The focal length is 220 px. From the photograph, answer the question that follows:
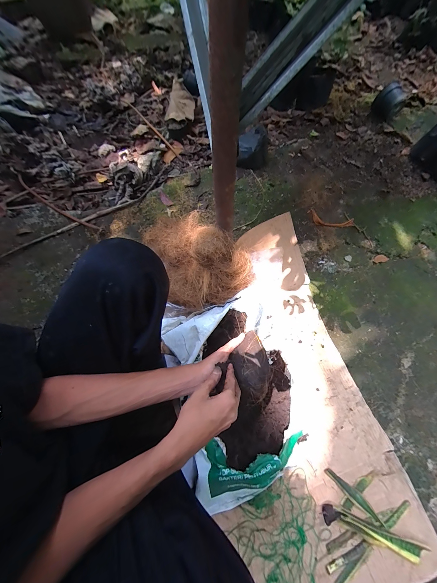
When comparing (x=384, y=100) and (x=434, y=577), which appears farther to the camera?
(x=384, y=100)

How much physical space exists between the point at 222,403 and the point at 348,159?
1136 mm

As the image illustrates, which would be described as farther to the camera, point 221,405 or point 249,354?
point 249,354

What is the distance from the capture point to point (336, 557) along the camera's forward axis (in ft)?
1.633

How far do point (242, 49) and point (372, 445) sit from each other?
0.858 m

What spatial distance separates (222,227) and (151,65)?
1496 millimetres

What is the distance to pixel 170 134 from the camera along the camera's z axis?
1051mm

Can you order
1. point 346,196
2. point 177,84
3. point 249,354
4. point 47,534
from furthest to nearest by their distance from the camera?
point 177,84, point 346,196, point 249,354, point 47,534

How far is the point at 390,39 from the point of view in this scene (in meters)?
1.487

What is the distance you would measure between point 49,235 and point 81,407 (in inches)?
27.17

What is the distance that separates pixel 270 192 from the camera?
2.804ft

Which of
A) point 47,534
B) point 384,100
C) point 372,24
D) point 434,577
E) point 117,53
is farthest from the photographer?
point 372,24

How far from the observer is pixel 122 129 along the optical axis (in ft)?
3.658

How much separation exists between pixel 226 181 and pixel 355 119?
1.075 m

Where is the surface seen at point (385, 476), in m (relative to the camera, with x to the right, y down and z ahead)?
(0.425, 0.470, 0.559)

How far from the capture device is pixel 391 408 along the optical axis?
622mm

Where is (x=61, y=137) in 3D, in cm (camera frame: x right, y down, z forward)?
(-79.8, -78.1, 111.9)

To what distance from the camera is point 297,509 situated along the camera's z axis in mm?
522

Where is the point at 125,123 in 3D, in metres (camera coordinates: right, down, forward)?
(-0.470, -0.854, 1.119)

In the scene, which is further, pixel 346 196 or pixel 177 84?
pixel 177 84

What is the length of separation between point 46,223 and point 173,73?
1.074 meters

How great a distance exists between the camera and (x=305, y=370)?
0.651 metres

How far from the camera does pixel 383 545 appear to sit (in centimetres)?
50.5
